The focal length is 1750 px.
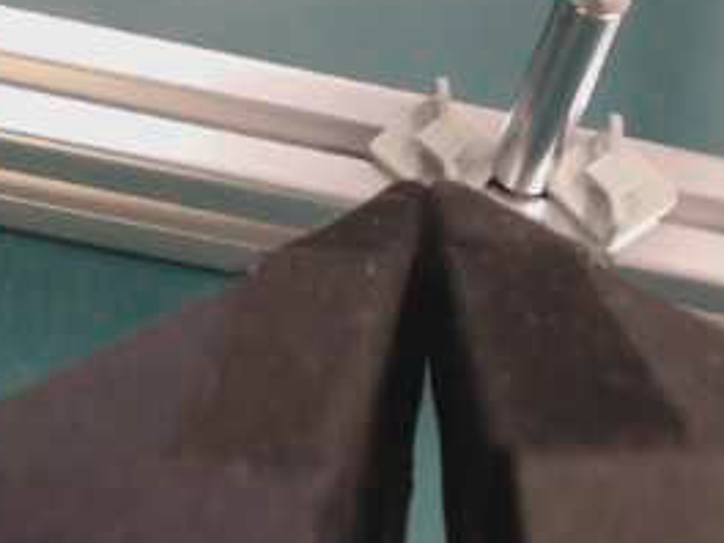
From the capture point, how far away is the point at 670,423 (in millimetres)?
90

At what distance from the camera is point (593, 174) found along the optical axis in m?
0.325

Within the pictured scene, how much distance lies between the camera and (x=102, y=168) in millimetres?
318

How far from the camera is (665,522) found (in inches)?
3.08

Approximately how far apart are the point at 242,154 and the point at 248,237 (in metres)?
0.017

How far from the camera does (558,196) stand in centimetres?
32.8

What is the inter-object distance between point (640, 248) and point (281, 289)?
0.218m

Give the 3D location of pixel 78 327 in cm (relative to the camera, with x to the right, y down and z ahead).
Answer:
(-5.2, 1.0, 32.4)

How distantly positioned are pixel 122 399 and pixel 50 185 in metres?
0.235

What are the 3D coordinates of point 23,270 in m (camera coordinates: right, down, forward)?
(-0.063, 0.000, 0.328)

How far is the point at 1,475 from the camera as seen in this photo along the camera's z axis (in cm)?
8.3

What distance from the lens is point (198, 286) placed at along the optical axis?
333 mm

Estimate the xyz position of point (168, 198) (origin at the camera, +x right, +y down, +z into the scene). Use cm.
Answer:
(-3.6, -1.4, 32.4)

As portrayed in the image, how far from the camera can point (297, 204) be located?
12.65 inches

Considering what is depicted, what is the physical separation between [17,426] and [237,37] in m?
0.283

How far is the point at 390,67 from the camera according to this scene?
1.218ft
